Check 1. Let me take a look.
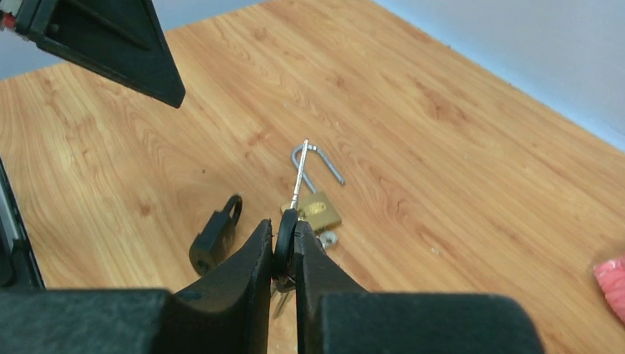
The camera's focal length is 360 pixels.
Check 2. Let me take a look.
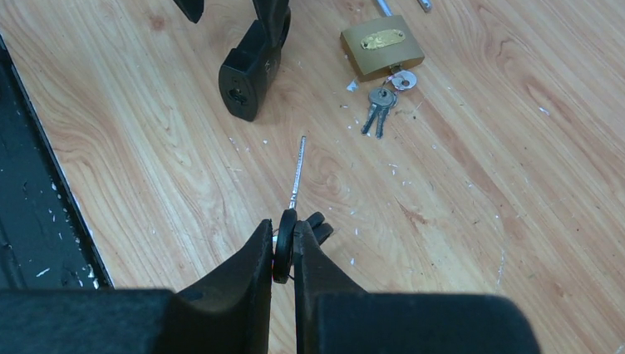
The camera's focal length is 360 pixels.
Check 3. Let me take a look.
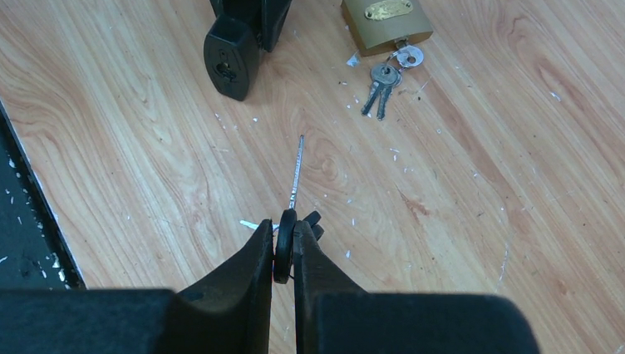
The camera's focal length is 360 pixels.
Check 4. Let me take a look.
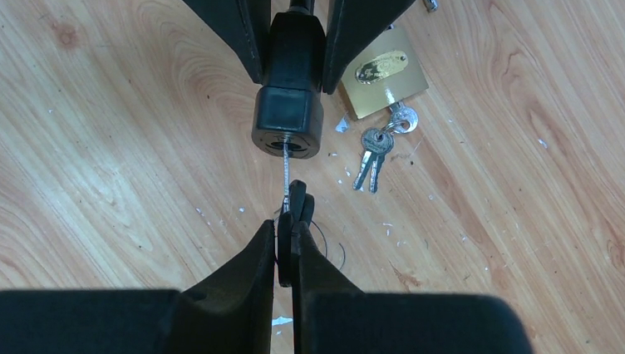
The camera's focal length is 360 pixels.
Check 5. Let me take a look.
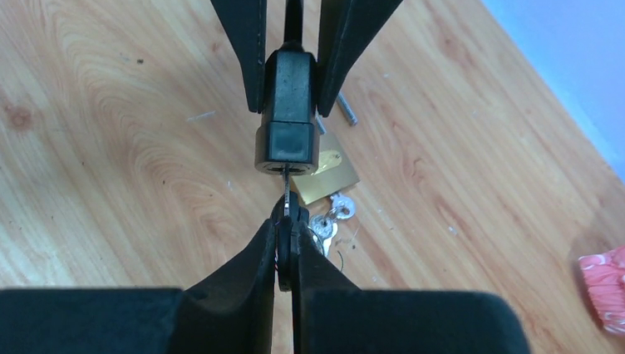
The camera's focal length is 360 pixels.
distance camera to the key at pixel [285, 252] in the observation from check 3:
106 mm
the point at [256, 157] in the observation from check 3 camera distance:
238 mm
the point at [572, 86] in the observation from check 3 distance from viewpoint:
286 mm
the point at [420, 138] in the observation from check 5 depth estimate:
354 mm
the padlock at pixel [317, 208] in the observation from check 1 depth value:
404 mm
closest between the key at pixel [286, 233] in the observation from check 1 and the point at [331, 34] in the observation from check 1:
the key at pixel [286, 233] in the observation from check 1
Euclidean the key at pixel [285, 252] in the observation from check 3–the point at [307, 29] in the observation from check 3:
209 mm
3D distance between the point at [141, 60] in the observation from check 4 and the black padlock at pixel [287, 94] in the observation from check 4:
134 mm
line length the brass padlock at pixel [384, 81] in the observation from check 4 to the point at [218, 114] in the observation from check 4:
106 mm
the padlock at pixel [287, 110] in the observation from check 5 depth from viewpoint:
143 mm
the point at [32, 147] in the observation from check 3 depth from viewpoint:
221 mm
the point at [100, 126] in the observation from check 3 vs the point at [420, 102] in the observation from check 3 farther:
the point at [420, 102] in the observation from check 3
